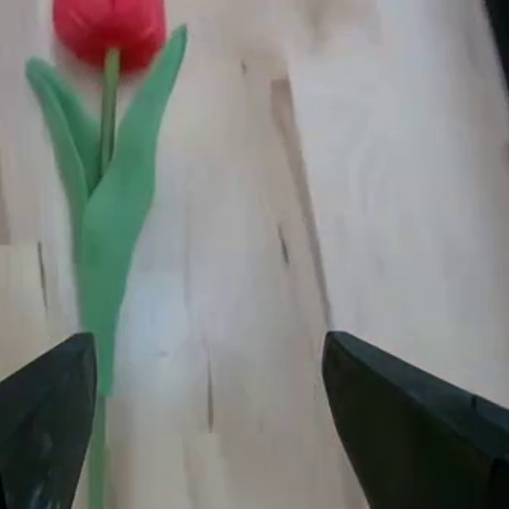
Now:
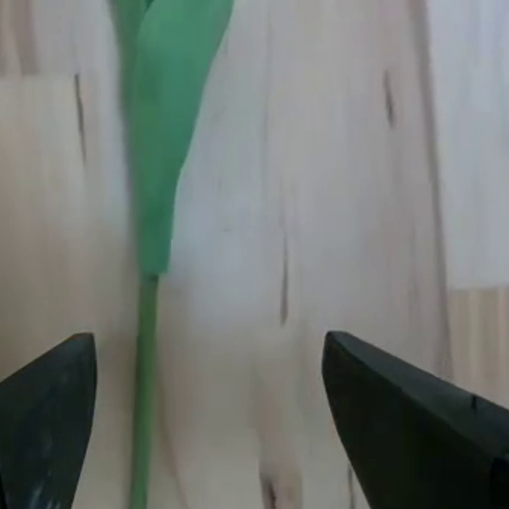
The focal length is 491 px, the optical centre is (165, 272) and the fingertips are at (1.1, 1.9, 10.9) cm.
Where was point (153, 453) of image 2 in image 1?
out of view
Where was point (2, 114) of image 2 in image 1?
out of view
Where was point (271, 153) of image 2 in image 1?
[194, 292]
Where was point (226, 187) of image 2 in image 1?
[159, 320]
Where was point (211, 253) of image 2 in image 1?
[149, 374]
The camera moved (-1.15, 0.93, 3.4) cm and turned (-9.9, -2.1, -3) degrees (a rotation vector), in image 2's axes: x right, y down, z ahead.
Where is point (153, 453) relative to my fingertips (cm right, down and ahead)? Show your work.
Same point in image 1: out of view, so can't triangulate
Depth ≈ 11.5 cm
Right of the camera = (x - centre x) * depth / focal length = (153 - 165) * 11.5 / 491 = -0.3 cm
Down from the camera = (y - centre y) * depth / focal length = (453 - 272) * 11.5 / 491 = 4.2 cm
From the fingertips = (right, down, depth) - fingertips = (-0.3, 4.2, 11.5) - (1.1, 1.9, 10.9) = (-1.4, 2.3, 0.6) cm
Between the fingers? no
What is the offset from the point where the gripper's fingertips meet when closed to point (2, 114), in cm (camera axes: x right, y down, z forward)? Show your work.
Same point in image 1: out of view, so can't triangulate
Depth ≈ 11.2 cm
Right of the camera = (x - centre x) * depth / focal length = (2 - 165) * 11.2 / 491 = -3.7 cm
Down from the camera = (y - centre y) * depth / focal length = (114 - 272) * 11.2 / 491 = -3.6 cm
From the fingertips = (right, down, depth) - fingertips = (-3.7, -3.6, 11.2) - (1.1, 1.9, 10.9) = (-4.8, -5.5, 0.3) cm
Between the fingers? no
